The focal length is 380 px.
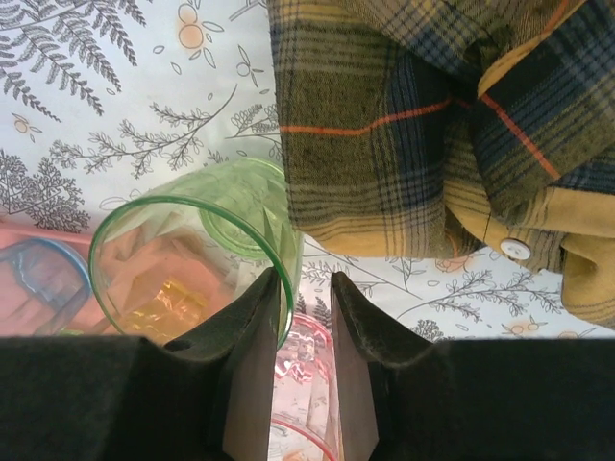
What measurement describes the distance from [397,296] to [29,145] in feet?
0.812

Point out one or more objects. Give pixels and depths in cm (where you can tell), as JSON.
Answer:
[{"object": "pink glass", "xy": [309, 385]}, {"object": "green glass", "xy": [193, 254]}, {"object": "plaid shirt", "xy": [432, 126], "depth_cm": 13.2}]

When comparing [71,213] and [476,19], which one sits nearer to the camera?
[476,19]

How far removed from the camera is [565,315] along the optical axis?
0.744 ft

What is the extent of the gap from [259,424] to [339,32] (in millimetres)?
129

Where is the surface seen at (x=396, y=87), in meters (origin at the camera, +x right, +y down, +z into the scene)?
(0.030, -0.048, 0.128)

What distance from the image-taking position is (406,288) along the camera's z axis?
0.235m

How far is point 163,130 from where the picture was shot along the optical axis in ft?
0.701

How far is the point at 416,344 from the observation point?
77 mm

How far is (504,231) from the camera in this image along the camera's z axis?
163 millimetres

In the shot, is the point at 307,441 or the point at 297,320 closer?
the point at 297,320

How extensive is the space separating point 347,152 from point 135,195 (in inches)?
6.06

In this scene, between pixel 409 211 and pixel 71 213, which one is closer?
pixel 409 211

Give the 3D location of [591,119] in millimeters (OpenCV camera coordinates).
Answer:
(81, -31, 107)

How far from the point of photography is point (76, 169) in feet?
0.767

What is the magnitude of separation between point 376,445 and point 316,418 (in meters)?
0.262

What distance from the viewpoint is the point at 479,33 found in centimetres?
11.6

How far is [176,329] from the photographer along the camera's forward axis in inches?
6.54
